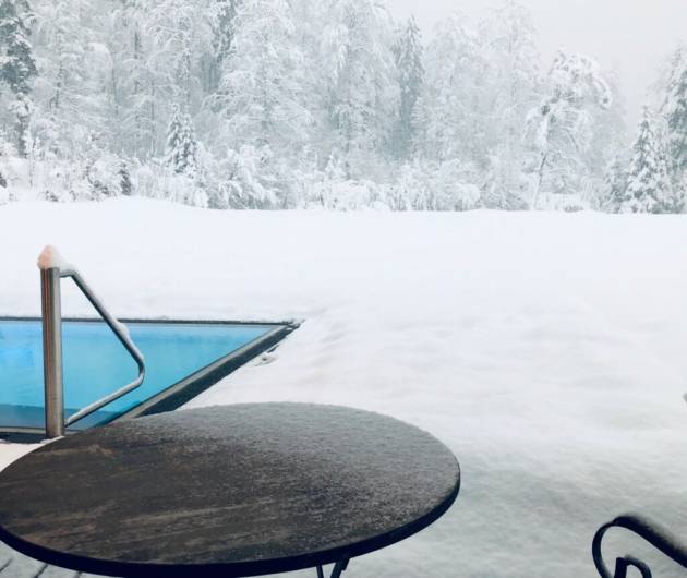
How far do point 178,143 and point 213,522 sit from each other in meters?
14.2

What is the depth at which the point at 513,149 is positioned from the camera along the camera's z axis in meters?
18.9

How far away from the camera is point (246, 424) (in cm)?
115

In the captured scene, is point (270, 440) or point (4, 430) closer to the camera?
point (270, 440)

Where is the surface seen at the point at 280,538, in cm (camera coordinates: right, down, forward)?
(-7, 28, 75)

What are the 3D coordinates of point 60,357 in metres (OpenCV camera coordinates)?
(-0.74, 0.18, 1.75)

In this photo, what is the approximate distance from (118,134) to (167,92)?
1.77 meters

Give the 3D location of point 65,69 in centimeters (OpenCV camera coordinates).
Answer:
(-688, -545, 1645)

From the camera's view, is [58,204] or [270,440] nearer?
[270,440]

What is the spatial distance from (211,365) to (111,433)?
89.1 inches

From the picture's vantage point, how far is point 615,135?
21.2 m

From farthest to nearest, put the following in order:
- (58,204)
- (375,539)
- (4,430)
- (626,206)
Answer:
1. (626,206)
2. (58,204)
3. (4,430)
4. (375,539)

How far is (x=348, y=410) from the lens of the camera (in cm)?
123

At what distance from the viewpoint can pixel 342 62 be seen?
59.3 feet

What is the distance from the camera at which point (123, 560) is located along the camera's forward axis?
2.33ft

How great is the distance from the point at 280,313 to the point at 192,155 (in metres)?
10.2

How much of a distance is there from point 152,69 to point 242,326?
15.2m

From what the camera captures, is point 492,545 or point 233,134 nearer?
point 492,545

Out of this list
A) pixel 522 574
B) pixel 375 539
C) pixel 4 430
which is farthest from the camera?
pixel 4 430

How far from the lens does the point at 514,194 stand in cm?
1856

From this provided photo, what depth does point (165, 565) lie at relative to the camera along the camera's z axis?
698mm

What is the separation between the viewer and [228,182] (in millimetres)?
15062

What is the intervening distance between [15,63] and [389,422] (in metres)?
16.0
